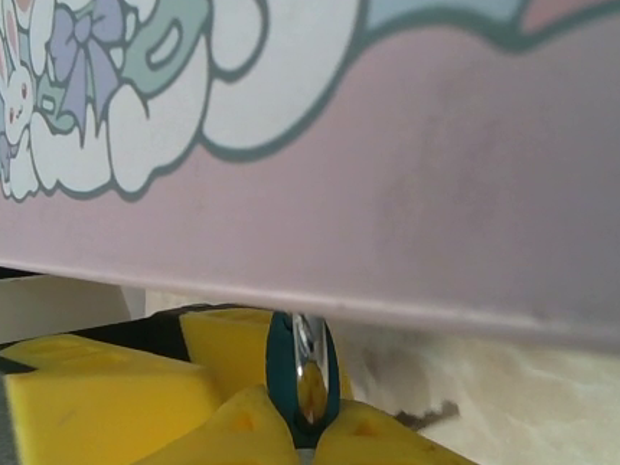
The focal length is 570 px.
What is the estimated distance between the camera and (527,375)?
0.434ft

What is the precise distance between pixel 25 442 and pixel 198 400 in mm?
30

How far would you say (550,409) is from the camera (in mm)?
127

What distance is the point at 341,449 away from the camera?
74 millimetres

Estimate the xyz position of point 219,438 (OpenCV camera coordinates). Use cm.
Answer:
(-1.2, 2.8, 7.8)

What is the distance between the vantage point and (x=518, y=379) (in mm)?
135

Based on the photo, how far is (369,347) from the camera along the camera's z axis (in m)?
0.20

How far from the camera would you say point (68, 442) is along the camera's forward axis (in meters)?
0.10

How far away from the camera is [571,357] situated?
121mm

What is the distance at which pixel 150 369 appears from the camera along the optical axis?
103 mm

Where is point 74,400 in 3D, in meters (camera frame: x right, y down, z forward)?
(-0.041, 0.029, 0.099)

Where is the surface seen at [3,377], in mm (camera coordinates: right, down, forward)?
(-55, 26, 102)

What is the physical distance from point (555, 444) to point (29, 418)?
0.11 metres

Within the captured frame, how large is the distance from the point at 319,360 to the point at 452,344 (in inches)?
3.07

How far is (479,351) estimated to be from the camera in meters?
0.15

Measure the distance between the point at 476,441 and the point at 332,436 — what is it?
87 mm

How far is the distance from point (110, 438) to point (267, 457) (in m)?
0.04
